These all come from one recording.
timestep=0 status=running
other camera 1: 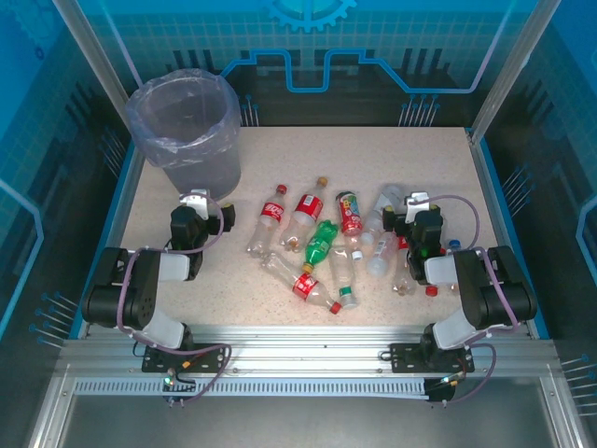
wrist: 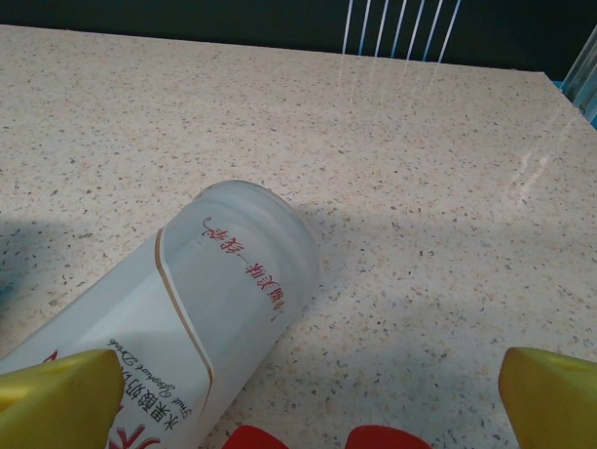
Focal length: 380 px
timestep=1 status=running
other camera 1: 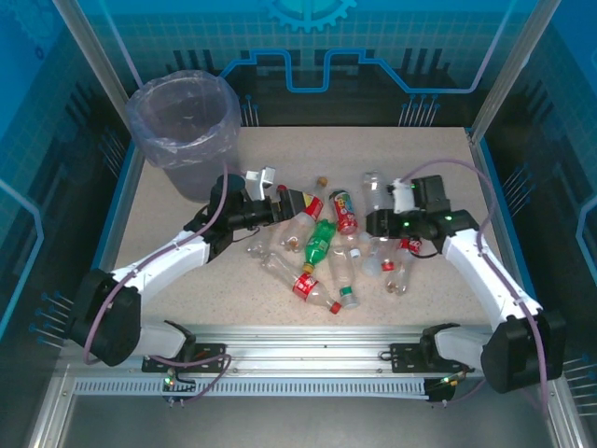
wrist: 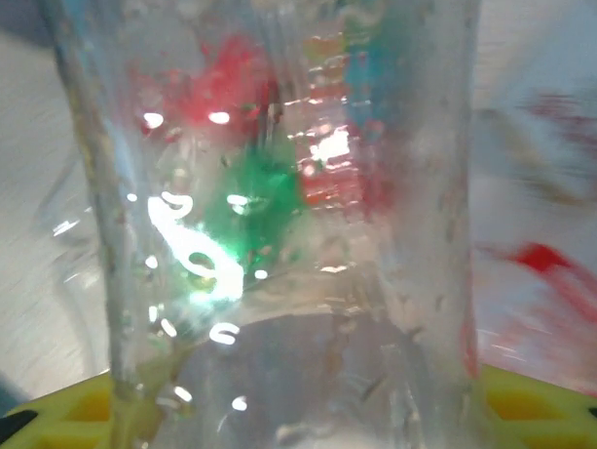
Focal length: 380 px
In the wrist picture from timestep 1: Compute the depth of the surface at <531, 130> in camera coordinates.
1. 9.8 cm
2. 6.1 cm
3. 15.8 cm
3
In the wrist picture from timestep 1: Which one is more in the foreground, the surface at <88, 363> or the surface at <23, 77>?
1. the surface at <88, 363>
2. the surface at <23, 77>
1
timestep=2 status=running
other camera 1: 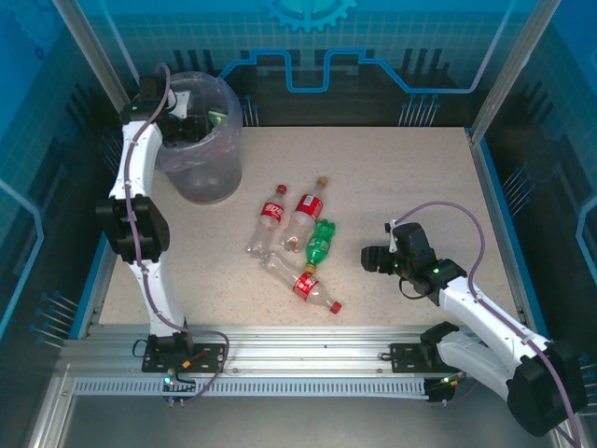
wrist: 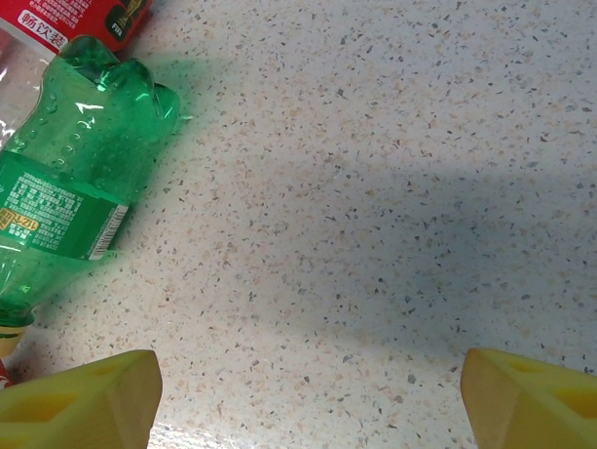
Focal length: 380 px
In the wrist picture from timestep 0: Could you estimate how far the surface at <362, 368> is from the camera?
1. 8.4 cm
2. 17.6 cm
2
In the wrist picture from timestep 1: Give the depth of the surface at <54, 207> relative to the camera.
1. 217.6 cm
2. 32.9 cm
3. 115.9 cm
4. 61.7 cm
2
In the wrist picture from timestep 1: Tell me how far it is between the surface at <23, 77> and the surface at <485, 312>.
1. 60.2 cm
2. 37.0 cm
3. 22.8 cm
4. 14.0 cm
1
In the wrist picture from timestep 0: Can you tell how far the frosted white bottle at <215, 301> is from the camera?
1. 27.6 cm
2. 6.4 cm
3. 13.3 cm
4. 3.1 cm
3
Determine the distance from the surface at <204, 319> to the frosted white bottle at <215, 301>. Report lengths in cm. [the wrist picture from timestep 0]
0.7 cm
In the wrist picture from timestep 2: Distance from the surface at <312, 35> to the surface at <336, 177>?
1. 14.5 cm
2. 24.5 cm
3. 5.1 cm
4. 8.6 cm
4
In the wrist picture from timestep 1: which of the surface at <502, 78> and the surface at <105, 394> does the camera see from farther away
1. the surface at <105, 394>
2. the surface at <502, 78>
2
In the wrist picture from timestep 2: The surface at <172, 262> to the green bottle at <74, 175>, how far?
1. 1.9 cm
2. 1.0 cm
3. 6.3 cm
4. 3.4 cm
3
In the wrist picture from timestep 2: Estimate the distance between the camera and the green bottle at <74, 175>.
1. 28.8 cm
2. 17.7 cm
2
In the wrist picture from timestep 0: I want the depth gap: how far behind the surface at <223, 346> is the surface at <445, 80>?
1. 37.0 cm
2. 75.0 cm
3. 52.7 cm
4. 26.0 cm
4
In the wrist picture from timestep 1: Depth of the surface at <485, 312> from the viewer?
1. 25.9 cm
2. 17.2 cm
2
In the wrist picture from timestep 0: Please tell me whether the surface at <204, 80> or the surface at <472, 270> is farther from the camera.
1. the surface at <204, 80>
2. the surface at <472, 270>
1
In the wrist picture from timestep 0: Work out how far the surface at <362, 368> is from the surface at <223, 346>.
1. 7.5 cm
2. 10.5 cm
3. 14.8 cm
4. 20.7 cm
1
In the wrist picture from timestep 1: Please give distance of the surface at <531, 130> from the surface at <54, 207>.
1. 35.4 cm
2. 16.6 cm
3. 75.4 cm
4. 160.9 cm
1
